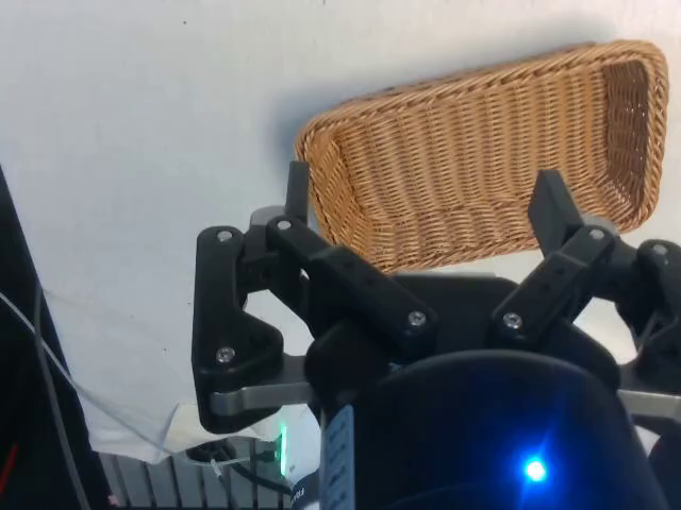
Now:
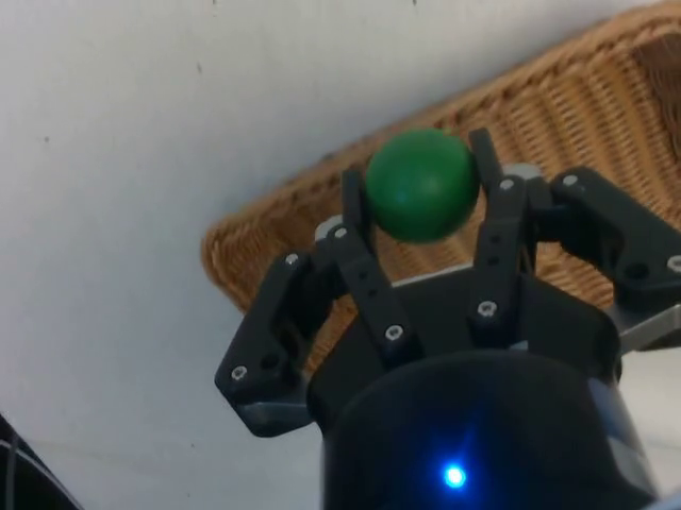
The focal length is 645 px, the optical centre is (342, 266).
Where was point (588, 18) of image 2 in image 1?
[582, 39]
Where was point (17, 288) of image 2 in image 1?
[101, 138]
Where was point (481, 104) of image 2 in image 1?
[519, 76]
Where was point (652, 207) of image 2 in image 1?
[583, 174]
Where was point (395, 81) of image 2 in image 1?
[452, 47]
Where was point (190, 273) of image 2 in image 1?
[250, 156]
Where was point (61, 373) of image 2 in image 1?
[103, 219]
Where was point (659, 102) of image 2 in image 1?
[607, 103]
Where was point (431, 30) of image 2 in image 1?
[487, 19]
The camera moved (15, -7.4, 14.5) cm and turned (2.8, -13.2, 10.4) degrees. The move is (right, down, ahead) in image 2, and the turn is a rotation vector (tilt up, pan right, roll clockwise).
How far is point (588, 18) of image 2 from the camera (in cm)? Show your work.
Same point in image 1: (582, 39)
Lens distortion: small
Corrected for the turn = (582, 39) rotated by (-2.8, 13.2, -10.4) degrees = (714, -7)
Shift in x = 714 − 588 = 126 px
Pixels from centre = 714 − 342 = 372 px
Depth = (focal length × move right − pixels from centre × move ahead) / shift = (645 × 15 − 372 × 14.5) / 126 = (9675 − 5394) / 126 = 4281 / 126 = 34.0 cm
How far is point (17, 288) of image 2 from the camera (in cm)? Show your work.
Same point in image 1: (101, 138)
Lens distortion: small
Corrected for the turn = (101, 138) rotated by (-2.8, 13.2, -10.4) degrees = (245, 206)
Shift in x = 245 − 17 = 228 px
Pixels from centre = 245 − 342 = -97 px
Depth = (focal length × move right − pixels from centre × move ahead) / shift = (645 × 15 − (-97) × 14.5) / 228 = (9675 − (-1406.5)) / 228 = 11081.5 / 228 = 48.6 cm
